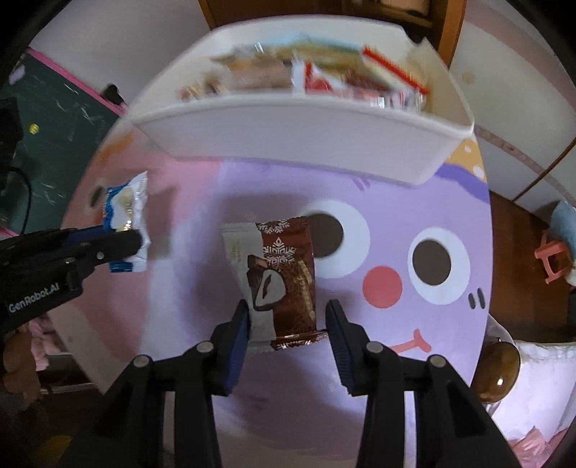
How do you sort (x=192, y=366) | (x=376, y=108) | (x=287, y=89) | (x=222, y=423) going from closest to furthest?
1. (x=192, y=366)
2. (x=376, y=108)
3. (x=222, y=423)
4. (x=287, y=89)

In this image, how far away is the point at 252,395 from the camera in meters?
0.146

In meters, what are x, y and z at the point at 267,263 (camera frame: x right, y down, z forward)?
(-0.011, 0.008, 0.112)

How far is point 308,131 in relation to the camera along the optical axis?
0.472ft

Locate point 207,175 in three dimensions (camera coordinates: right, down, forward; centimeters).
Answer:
(-8.6, -7.6, 21.2)

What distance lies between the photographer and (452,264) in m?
0.152

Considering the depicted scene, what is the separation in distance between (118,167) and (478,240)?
0.476m

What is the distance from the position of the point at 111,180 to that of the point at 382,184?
1.212ft

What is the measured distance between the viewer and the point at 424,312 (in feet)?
0.478

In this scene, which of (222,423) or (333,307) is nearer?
(333,307)

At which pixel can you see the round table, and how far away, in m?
[414,223], 0.167 m

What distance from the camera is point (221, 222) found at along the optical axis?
0.192 m

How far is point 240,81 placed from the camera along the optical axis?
0.179 m

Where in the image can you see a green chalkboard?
[54,108]

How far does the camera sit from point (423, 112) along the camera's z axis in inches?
6.39

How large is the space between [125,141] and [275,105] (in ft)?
1.088

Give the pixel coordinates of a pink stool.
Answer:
[551,259]

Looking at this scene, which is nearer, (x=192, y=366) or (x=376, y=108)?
(x=192, y=366)

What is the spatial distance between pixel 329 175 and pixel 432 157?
9.4 cm

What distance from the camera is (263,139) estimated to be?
0.540ft
